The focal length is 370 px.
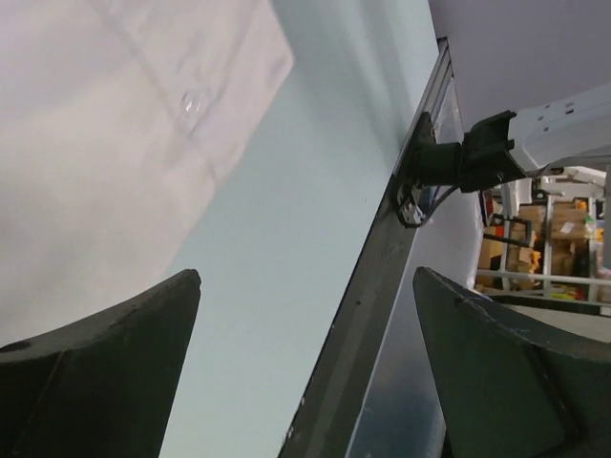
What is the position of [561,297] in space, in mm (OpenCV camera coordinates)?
(2681, 691, 3913)

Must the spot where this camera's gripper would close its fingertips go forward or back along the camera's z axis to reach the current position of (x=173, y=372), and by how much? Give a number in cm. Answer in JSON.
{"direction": "back", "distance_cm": 2.8}

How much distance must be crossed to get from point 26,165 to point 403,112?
0.481 m

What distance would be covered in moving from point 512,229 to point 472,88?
191.0 centimetres

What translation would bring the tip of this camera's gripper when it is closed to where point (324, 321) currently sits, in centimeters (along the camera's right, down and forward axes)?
(1.7, 7.2, 22.5)

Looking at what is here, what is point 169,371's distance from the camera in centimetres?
11.7

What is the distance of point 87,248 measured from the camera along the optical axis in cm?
17.8

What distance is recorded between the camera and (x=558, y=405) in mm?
63

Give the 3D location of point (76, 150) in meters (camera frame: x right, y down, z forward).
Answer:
(-0.109, -0.038, 0.173)

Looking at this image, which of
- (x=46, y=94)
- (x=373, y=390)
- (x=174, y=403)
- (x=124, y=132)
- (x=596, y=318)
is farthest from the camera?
(x=596, y=318)

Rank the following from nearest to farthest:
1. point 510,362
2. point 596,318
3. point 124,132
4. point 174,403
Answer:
1. point 510,362
2. point 124,132
3. point 174,403
4. point 596,318

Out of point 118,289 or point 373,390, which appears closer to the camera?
point 118,289

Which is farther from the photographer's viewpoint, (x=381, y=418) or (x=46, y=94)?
(x=381, y=418)

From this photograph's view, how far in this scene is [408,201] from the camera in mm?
522

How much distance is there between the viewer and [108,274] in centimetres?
18.7

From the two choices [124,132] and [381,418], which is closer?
[124,132]

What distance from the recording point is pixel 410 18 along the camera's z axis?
55.4cm

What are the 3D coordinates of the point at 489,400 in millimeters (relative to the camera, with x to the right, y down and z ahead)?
(43, 40, 87)

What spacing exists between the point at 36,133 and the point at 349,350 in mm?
349

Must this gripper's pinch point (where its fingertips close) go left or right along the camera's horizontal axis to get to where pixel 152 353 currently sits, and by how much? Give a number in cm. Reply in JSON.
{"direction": "left", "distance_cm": 4.2}

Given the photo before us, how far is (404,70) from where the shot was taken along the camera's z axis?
0.536 m

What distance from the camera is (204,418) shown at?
0.821 feet

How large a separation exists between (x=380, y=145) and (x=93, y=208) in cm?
36.6

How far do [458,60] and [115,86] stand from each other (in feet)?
2.330

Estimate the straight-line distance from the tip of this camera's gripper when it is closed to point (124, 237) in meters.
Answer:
0.104

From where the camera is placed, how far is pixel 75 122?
0.173m

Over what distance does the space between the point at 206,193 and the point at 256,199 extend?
5.0 cm
